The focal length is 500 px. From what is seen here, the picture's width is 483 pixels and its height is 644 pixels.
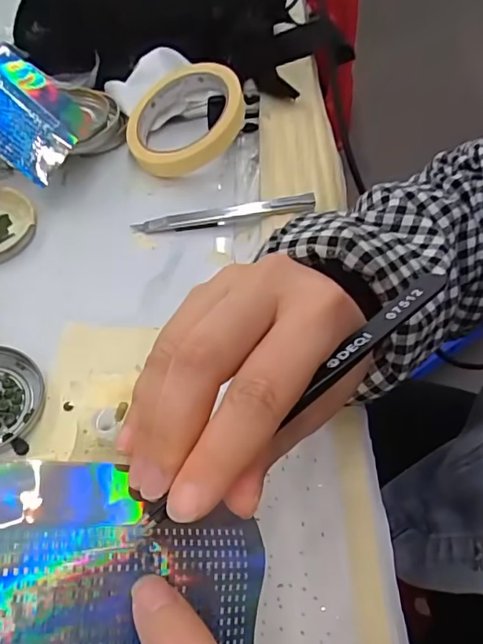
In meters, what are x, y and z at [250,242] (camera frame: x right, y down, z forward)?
(0.003, -0.054, 0.395)

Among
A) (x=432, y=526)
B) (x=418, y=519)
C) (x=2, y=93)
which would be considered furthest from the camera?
(x=418, y=519)

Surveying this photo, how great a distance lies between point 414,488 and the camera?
0.47 meters

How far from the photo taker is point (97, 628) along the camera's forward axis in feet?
0.45

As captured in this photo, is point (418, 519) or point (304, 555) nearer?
point (304, 555)

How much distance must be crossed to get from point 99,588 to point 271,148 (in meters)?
0.40

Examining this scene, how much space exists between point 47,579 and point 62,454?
0.465 feet

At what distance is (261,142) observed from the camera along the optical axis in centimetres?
46.8

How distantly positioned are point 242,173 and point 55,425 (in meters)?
0.27

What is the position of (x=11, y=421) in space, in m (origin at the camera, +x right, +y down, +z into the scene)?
(-0.141, 0.060, 0.280)

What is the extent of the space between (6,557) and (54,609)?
0.072 ft

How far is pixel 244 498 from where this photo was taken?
0.500 feet

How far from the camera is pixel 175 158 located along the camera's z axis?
0.43 metres

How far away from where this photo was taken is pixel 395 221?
299 mm

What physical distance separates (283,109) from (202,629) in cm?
45.9

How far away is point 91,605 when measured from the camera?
0.14 m

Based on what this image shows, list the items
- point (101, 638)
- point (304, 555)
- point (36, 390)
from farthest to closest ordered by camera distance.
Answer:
point (36, 390), point (304, 555), point (101, 638)

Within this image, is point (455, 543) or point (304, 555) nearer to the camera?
point (304, 555)

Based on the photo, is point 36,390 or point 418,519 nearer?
point 36,390

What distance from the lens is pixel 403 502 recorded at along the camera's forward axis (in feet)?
1.52

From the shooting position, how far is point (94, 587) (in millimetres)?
140

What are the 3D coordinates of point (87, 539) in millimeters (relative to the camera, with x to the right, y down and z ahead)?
(-50, 71, 147)

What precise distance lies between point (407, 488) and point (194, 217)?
1.018 ft
